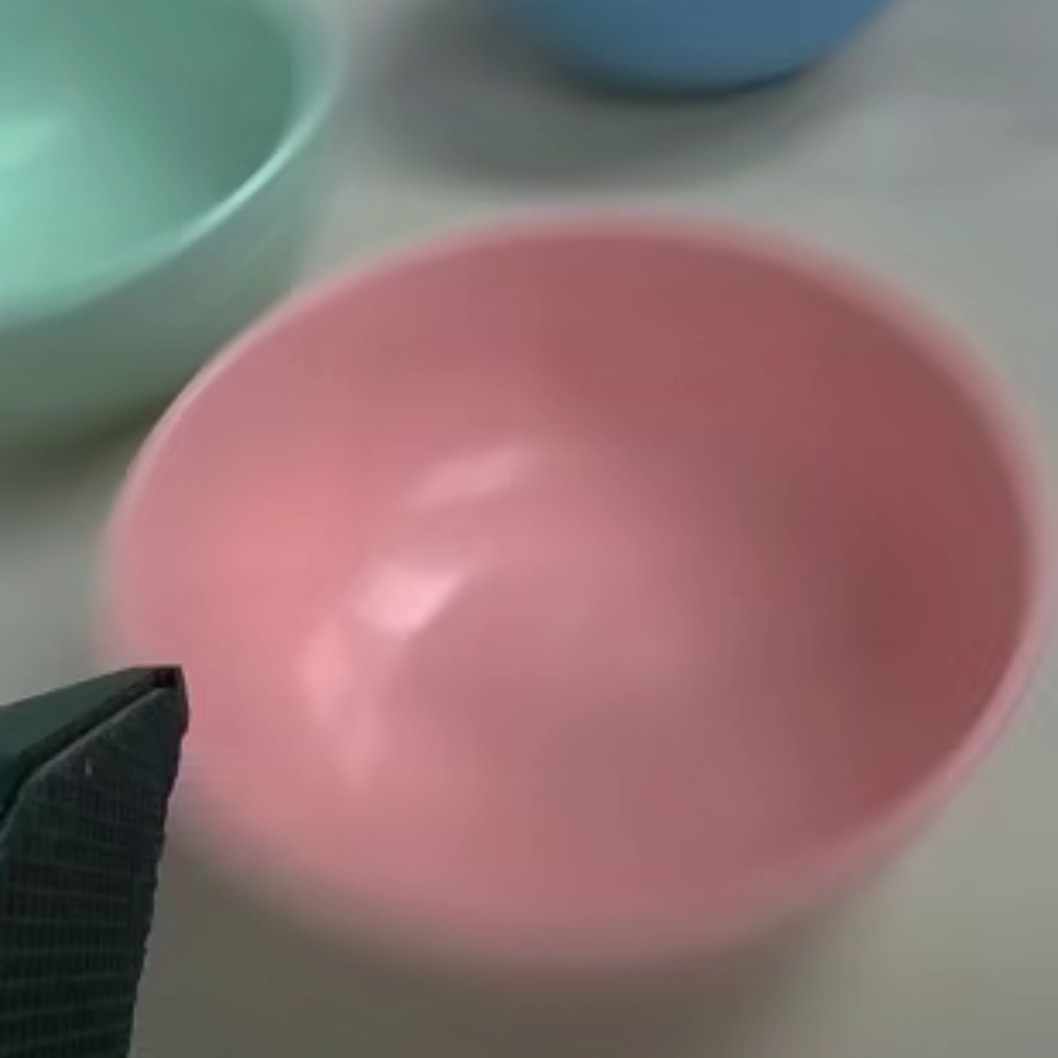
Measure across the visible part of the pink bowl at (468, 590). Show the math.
True span ≈ 13.4 cm
Opposite edges: (104, 590), (1042, 590)
Span in the image = 1042 − 104 = 938 px
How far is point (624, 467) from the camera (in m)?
0.25
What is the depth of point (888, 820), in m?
0.17
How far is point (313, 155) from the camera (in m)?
0.27
